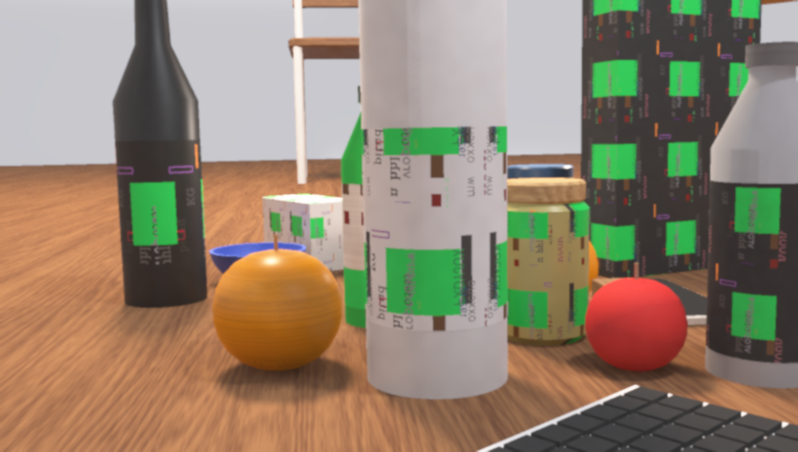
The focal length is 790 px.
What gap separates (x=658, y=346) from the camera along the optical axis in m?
0.47

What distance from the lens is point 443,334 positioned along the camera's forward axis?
17.62 inches

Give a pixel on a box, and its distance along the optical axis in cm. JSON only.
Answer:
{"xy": [307, 225], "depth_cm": 86.8}

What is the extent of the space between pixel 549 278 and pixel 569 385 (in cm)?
9.7

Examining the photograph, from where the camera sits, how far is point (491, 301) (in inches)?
18.04

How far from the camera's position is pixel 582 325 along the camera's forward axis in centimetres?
56.4

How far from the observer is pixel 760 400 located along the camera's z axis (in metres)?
0.44

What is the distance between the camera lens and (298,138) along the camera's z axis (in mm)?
2513

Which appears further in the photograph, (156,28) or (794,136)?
(156,28)

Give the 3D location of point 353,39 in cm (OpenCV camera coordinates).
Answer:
(-14.4, -59.1, 248.8)

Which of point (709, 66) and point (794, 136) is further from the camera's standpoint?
point (709, 66)

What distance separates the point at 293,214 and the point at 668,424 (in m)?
0.60

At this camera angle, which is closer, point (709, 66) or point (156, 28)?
point (156, 28)

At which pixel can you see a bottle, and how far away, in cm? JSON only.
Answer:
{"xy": [756, 228], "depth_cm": 45.4}

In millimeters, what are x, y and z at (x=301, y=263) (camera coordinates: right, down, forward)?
(-62, 24, 498)

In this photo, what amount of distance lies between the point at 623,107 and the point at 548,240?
0.30 metres

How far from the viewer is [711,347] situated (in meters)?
0.49

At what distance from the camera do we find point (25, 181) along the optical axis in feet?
9.84

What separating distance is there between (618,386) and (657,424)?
107 mm
